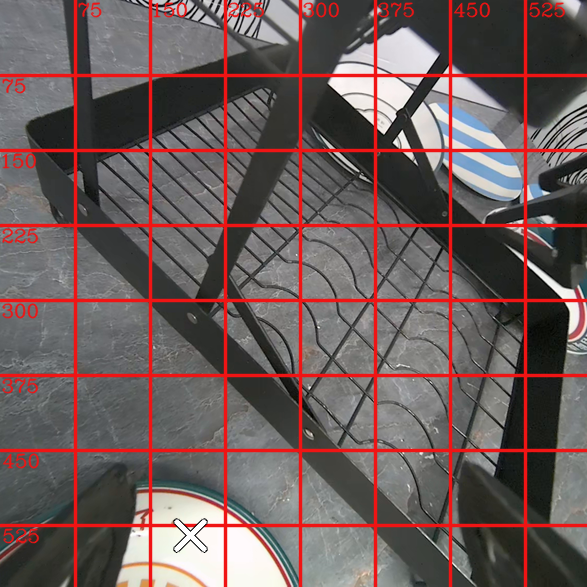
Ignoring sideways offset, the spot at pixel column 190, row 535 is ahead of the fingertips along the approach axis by 0.053 meters.
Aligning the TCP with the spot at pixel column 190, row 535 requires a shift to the left.
